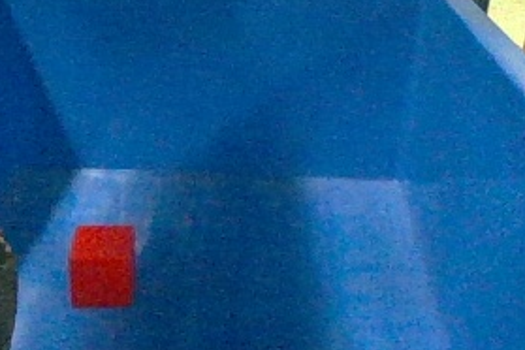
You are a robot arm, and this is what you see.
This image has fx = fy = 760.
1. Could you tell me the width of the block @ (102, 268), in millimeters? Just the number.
38
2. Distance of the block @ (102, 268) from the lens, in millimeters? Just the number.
435
